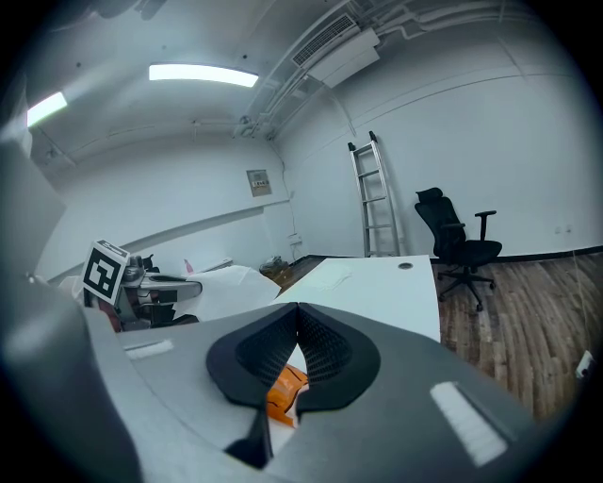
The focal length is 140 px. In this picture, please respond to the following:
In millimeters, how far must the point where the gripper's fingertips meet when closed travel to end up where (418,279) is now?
525

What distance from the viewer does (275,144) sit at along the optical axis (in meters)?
2.675

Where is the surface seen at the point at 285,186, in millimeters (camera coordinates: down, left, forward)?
(-1044, 389, 2823)

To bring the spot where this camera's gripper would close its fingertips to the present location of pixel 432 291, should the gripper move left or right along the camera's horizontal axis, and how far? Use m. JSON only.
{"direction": "right", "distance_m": 0.401}

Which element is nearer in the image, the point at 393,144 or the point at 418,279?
the point at 418,279

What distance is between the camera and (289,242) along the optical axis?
2.892 metres

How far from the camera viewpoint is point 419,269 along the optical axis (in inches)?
18.24

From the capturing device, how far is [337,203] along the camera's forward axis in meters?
2.164

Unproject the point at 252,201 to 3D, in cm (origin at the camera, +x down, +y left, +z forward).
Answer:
(-63.0, 90.0, 239.8)

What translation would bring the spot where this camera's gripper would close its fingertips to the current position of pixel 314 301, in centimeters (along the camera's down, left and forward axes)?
(19.1, -4.6, 40.6)

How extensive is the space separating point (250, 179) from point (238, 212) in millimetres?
636

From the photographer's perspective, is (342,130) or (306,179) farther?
(306,179)

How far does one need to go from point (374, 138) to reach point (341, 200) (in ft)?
3.198

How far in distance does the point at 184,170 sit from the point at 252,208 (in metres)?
1.279

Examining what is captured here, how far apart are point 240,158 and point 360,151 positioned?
198.5cm

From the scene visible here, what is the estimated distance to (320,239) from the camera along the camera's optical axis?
2.655 metres

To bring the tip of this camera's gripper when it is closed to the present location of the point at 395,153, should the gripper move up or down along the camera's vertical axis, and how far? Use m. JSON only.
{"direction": "up", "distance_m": 1.042}

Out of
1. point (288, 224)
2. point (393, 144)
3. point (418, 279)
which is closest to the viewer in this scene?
point (418, 279)

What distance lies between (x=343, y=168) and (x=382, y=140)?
2.169ft

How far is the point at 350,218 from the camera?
2.087m

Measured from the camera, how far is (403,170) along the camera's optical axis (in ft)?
4.517

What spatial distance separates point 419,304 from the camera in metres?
0.318

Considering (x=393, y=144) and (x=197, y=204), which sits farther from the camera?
(x=197, y=204)

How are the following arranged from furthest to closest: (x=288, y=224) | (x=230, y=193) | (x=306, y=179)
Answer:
(x=288, y=224) > (x=306, y=179) > (x=230, y=193)

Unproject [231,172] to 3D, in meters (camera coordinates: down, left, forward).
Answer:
(-1.103, 1.235, 2.149)

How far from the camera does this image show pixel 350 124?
1.580 meters

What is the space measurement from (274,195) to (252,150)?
3.212ft
